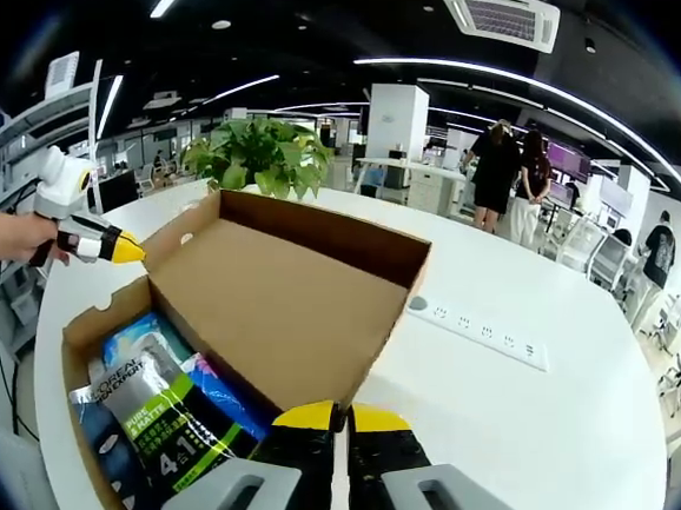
Depth estimate for the point at <172, 331>, please. Measure in inches. Round it. Format: JSON
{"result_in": 9}
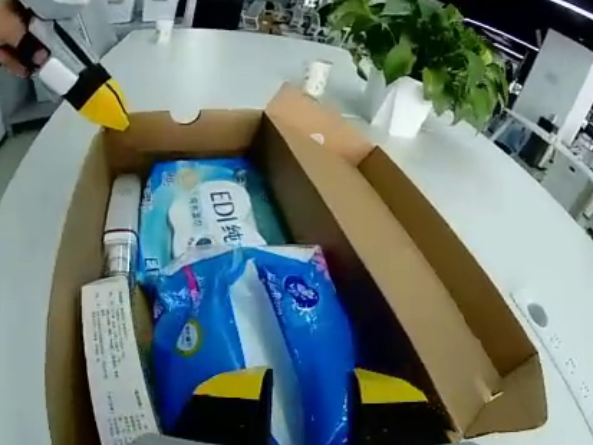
Depth estimate for the point at <397, 124>, please. Measure in inches. Round it. Format: JSON
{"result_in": 22}
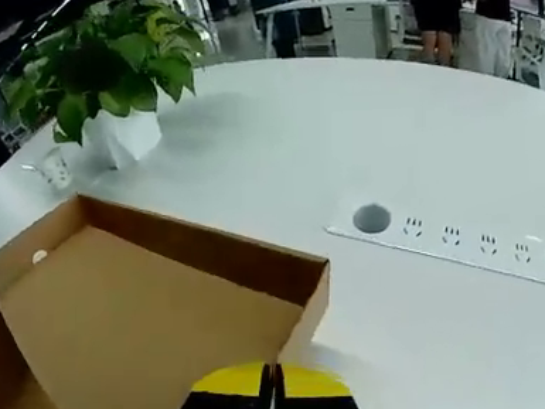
Depth estimate for the point at <466, 154>, please. Measure in inches. Round it. Format: JSON
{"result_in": 14}
